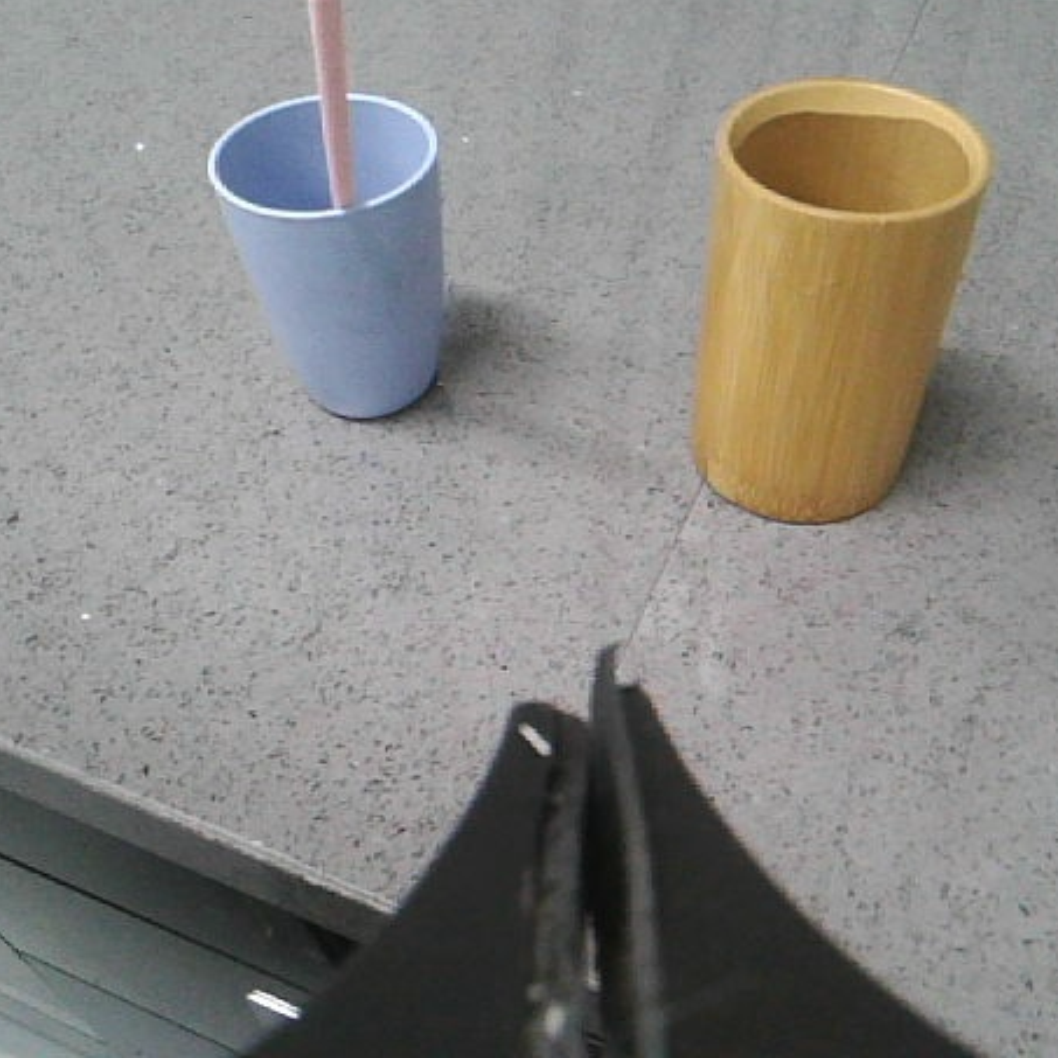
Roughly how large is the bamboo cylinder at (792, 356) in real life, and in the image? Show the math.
Real size ~ 14.8 cm
Opposite edges: (748, 507), (874, 84)
Apparent size = sqrt((874 - 748)**2 + (507 - 84)**2) = 441 px
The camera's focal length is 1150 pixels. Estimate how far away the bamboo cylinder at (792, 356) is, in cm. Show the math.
Distance = focal length * real size / apparent size = 1150 * 14.8 / 441 = 38.6 cm
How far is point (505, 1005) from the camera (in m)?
0.07
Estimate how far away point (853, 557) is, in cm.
40.7
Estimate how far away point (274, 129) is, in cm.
42.4
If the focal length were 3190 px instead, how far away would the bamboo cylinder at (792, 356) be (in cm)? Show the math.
Distance = focal length * real size / apparent size = 3190 * 14.8 / 441 = 107.1 cm
